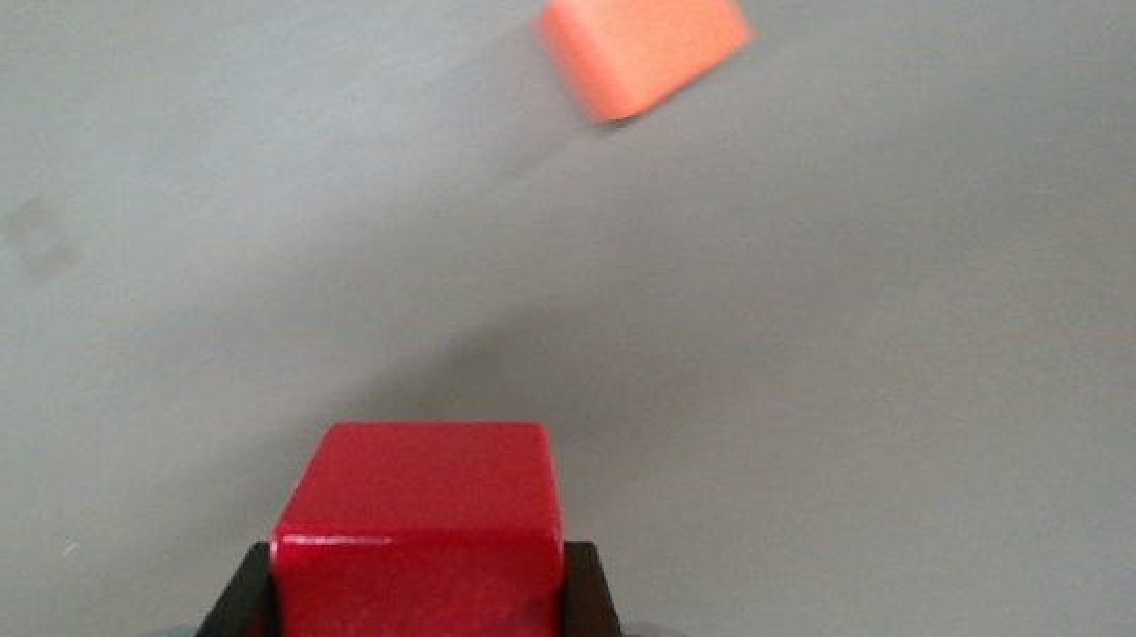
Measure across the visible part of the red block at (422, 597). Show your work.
Physical size ≈ 4.9 cm
Endpoints: (277, 597), (558, 597)
Apparent size = 558 - 277 = 281 px
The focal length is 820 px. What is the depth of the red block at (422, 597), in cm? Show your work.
Depth = focal length × physical size / apparent size = 820 × 4.9 / 281 = 14.3 cm
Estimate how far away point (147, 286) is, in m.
0.32
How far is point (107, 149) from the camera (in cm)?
31.0
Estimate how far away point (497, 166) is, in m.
0.33
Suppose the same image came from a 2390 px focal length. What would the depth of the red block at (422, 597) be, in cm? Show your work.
Depth = focal length × physical size / apparent size = 2390 × 4.9 / 281 = 41.7 cm
